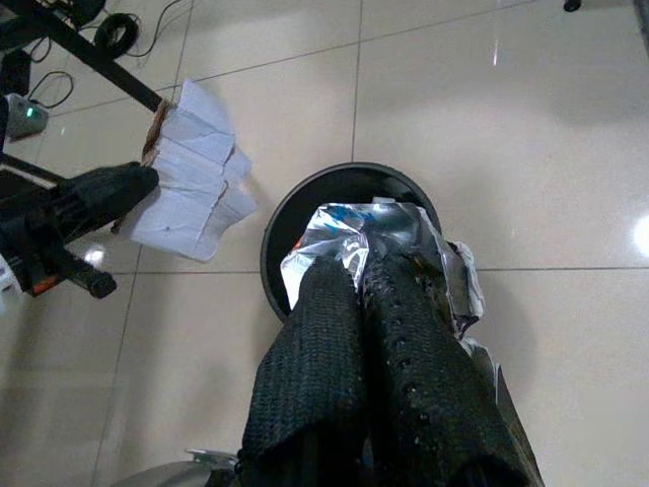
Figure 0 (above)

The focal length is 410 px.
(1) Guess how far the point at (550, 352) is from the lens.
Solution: roughly 62 centimetres
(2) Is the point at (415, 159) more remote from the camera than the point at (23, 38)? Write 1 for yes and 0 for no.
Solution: 1
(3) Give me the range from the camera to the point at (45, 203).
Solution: roughly 31 centimetres
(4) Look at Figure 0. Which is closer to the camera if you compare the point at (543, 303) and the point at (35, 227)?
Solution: the point at (35, 227)
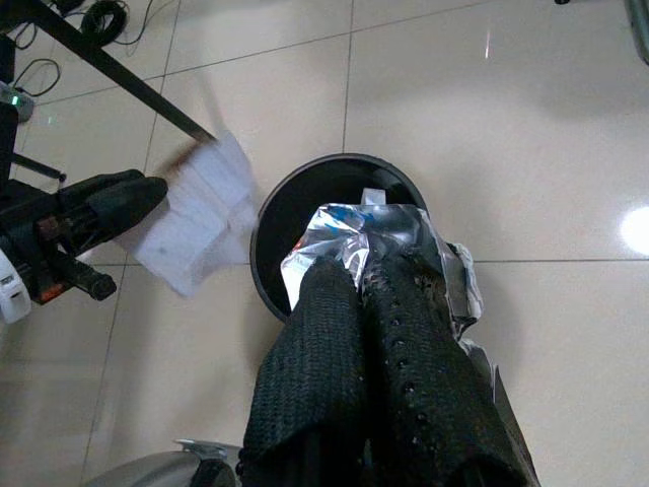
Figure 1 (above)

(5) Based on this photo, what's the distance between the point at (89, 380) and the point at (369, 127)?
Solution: roughly 85 centimetres
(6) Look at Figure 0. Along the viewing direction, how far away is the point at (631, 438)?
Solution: roughly 56 centimetres
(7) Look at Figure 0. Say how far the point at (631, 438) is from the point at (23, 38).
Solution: roughly 102 centimetres
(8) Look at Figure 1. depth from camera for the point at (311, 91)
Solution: roughly 92 centimetres
